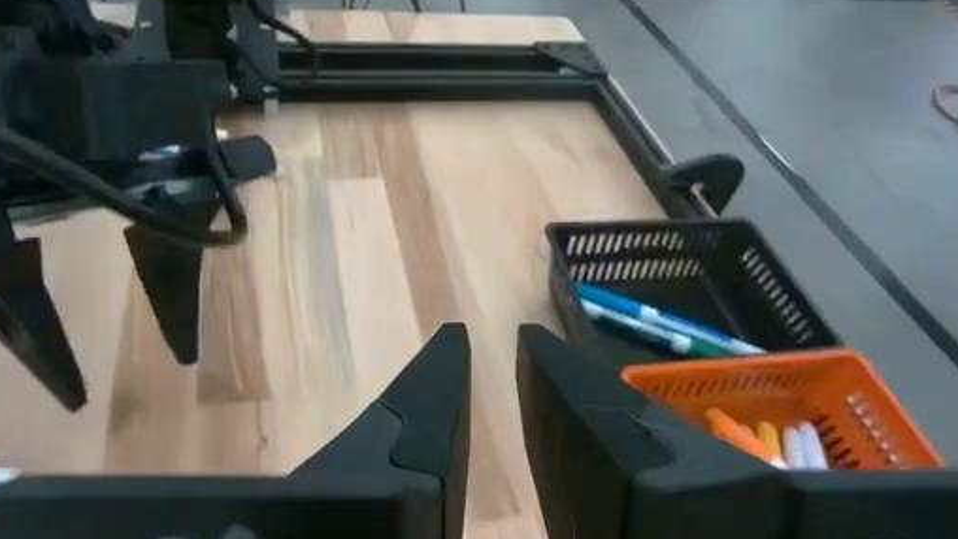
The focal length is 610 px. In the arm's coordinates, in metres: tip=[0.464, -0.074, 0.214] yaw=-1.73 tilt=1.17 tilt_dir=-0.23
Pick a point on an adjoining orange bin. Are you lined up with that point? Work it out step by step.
Adjoining orange bin: pixel (819, 387)
Spot straight below the gripper: below the picture
Gap right in the picture: about 0.247 m
Gap up in the picture: about 0.131 m
Picture right, in the arm's axes = (cos(yaw), sin(yaw)) = (cos(-1.73), sin(-1.73)) = (-0.159, -0.987)
Picture up, in the arm's axes = (-sin(yaw), cos(yaw)) = (0.987, -0.159)
Move = gap right * picture right + gap up * picture up = 0.247 * (-0.159, -0.987) + 0.131 * (0.987, -0.159) = (0.090, -0.265) m
New position = tip + move = (0.464, -0.074) + (0.090, -0.265) = (0.554, -0.339) m
Length of the move = sqrt(0.090^2 + (-0.265)^2) = 0.280 m
Lined up (within 0.02 m)? 0.280 >= 0.02, so no
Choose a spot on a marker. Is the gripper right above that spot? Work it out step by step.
Marker: pixel (623, 304)
Spot straight below the gripper: below the picture
Gap right in the picture: about 0.150 m
Gap up in the picture: about 0.196 m
Picture right, in the arm's axes = (cos(yaw), sin(yaw)) = (cos(-1.73), sin(-1.73)) = (-0.159, -0.987)
Picture up, in the arm's axes = (-sin(yaw), cos(yaw)) = (0.987, -0.159)
Move = gap right * picture right + gap up * picture up = 0.150 * (-0.159, -0.987) + 0.196 * (0.987, -0.159) = (0.170, -0.179) m
New position = tip + move = (0.464, -0.074) + (0.170, -0.179) = (0.634, -0.253) m
Length of the move = sqrt(0.170^2 + (-0.179)^2) = 0.247 m
Lined up (within 0.02 m)? 0.247 >= 0.02, so no
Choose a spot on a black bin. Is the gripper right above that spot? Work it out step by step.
Black bin: pixel (702, 270)
Spot straight below the gripper: below the picture
Gap right in the picture: about 0.219 m
Gap up in the picture: about 0.238 m
Picture right, in the arm's axes = (cos(yaw), sin(yaw)) = (cos(-1.73), sin(-1.73)) = (-0.159, -0.987)
Picture up, in the arm's axes = (-sin(yaw), cos(yaw)) = (0.987, -0.159)
Move = gap right * picture right + gap up * picture up = 0.219 * (-0.159, -0.987) + 0.238 * (0.987, -0.159) = (0.200, -0.254) m
New position = tip + move = (0.464, -0.074) + (0.200, -0.254) = (0.664, -0.328) m
Length of the move = sqrt(0.200^2 + (-0.254)^2) = 0.323 m
Lined up (within 0.02 m)? 0.323 >= 0.02, so no
